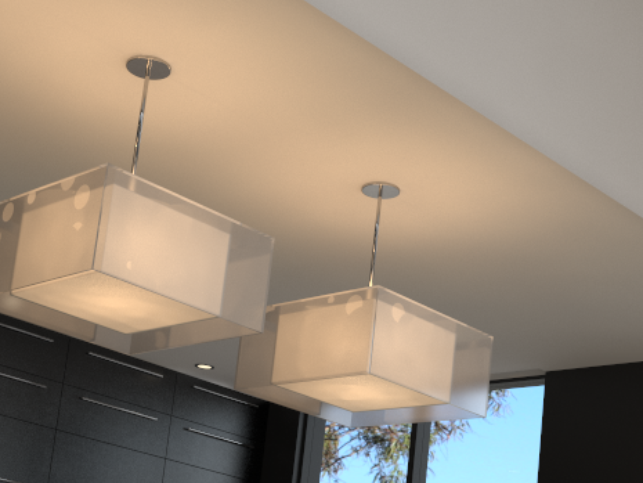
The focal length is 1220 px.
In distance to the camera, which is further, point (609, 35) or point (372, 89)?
point (609, 35)

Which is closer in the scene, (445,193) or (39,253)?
(39,253)

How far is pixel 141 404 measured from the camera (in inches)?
248

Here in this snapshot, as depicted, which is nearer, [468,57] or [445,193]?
[468,57]

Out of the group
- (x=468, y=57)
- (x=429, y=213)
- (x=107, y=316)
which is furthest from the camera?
(x=429, y=213)

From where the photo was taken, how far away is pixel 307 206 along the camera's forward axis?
414 cm

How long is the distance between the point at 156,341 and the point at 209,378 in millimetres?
3309

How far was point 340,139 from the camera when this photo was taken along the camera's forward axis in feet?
11.9

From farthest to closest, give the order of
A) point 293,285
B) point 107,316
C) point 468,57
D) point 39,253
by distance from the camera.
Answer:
point 293,285 > point 468,57 > point 107,316 > point 39,253

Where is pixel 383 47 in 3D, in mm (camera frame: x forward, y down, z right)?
(3144, -468, 147)

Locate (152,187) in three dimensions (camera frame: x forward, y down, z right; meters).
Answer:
(2.89, -0.13, -0.40)

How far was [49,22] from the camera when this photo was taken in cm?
314

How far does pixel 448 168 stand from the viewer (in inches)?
148

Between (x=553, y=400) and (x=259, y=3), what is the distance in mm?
3256

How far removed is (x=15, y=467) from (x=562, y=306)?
2.64 m

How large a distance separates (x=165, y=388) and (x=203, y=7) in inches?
146

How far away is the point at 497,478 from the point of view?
5.89 metres

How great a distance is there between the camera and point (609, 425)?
5473mm

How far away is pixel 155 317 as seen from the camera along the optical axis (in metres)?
3.15

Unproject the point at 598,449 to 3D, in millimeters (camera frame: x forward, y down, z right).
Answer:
(5467, 918, 1219)

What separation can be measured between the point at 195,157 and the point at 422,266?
1124 millimetres

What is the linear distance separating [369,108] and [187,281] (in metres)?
0.82

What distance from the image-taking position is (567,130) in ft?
12.2
